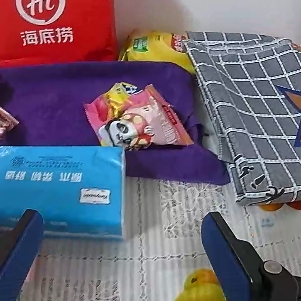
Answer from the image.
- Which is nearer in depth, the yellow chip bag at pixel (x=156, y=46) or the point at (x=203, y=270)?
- The point at (x=203, y=270).
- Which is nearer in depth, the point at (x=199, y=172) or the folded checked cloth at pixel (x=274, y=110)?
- The point at (x=199, y=172).
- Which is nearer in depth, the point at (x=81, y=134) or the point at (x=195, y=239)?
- The point at (x=195, y=239).
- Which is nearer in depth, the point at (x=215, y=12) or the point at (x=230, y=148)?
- The point at (x=230, y=148).
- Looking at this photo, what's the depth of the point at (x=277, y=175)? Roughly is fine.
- About 27 cm.
